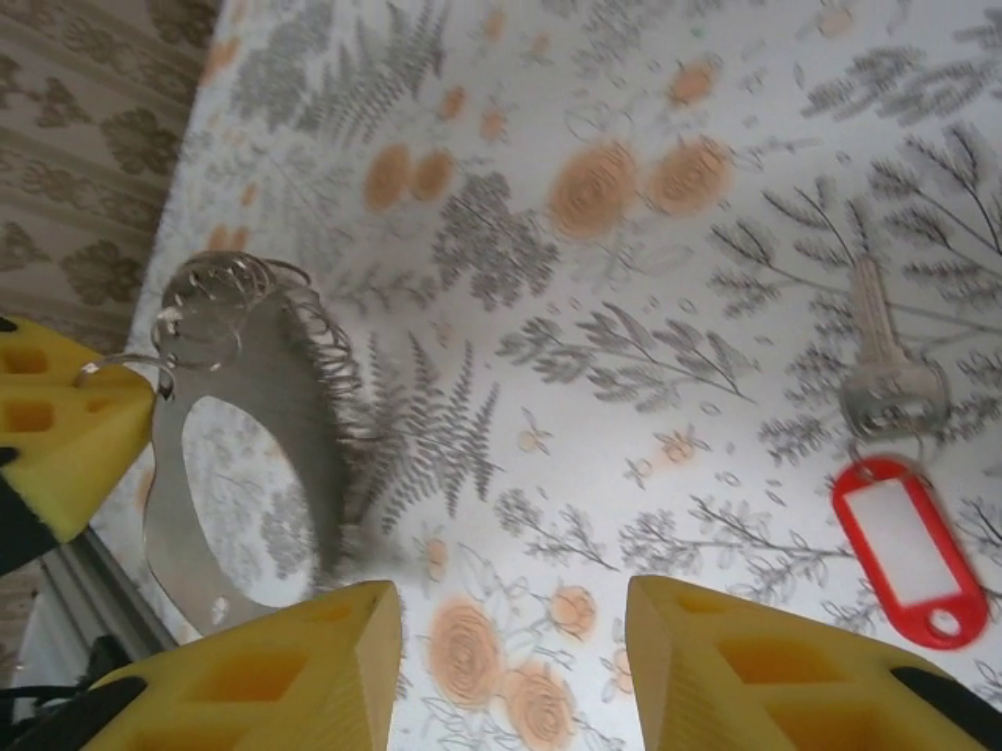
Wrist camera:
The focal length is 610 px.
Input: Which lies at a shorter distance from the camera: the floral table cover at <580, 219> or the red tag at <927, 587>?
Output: The red tag.
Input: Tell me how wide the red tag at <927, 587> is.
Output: 2.2 cm.
